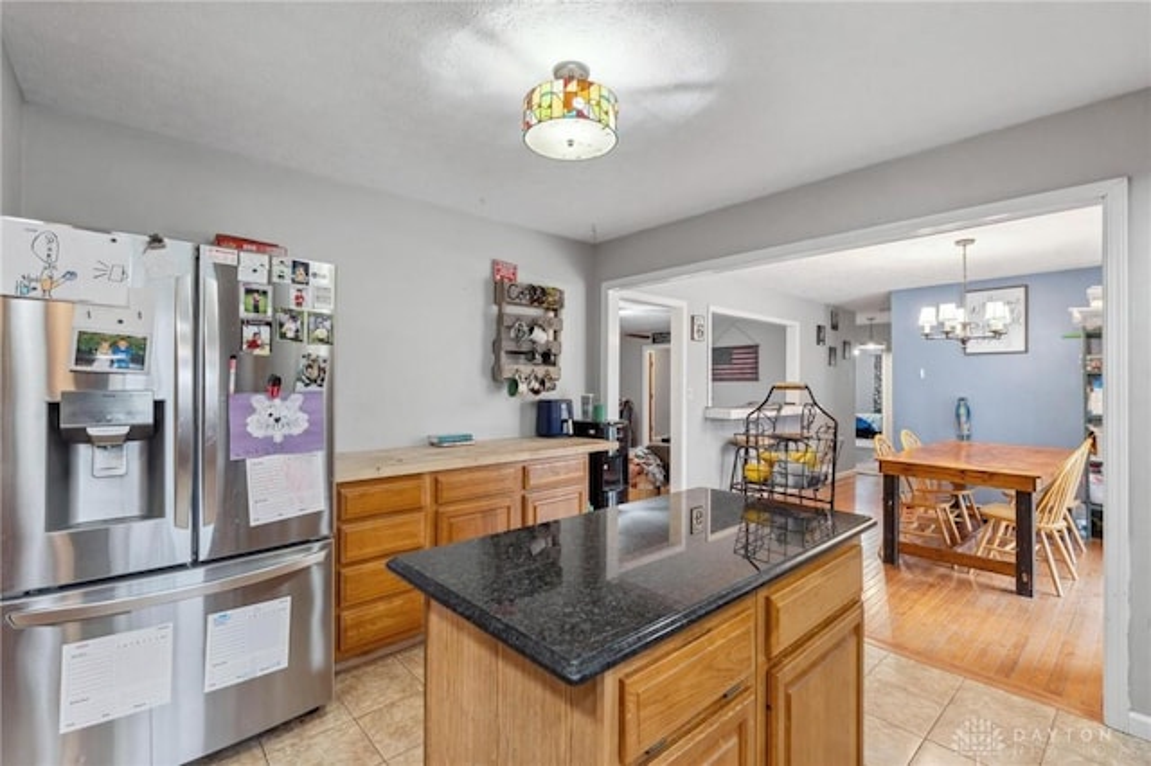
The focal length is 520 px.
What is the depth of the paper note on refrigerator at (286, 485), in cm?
193.9
